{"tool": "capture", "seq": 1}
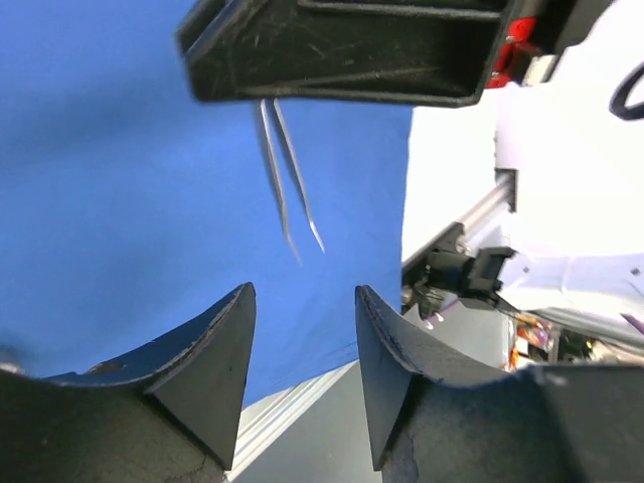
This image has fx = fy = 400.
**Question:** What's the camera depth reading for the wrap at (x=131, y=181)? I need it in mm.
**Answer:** Approx. 295 mm.

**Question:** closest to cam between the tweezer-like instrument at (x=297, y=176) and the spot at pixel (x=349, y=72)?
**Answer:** The spot at pixel (x=349, y=72).

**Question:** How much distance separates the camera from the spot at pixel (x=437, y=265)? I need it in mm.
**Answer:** Approx. 599 mm.

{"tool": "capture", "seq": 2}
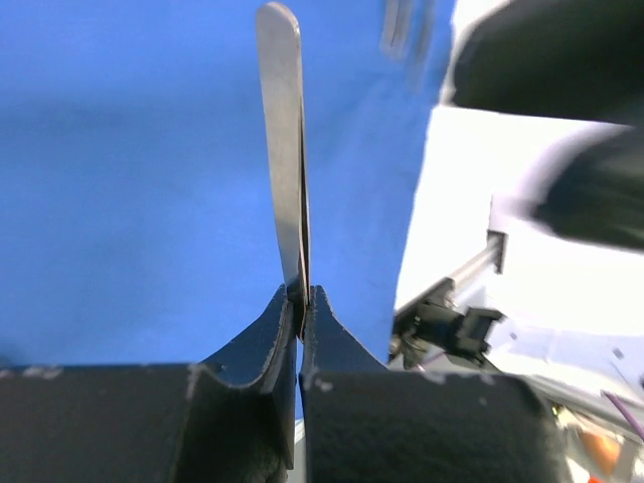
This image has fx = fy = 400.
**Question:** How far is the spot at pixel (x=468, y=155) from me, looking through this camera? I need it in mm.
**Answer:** Approx. 631 mm.

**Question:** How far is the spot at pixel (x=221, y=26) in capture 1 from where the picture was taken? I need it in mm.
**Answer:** Approx. 90 mm.

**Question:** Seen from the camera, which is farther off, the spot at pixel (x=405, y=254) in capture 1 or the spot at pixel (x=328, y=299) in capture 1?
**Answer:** The spot at pixel (x=405, y=254) in capture 1.

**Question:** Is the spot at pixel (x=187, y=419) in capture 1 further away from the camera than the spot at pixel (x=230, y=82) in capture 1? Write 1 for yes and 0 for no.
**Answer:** 0

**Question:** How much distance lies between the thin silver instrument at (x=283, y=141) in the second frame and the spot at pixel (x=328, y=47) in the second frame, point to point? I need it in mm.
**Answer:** Approx. 333 mm.

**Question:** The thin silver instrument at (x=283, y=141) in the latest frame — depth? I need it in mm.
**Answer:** Approx. 88 mm.

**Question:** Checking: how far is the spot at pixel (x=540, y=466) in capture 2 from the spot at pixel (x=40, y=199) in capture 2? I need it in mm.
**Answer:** Approx. 293 mm.

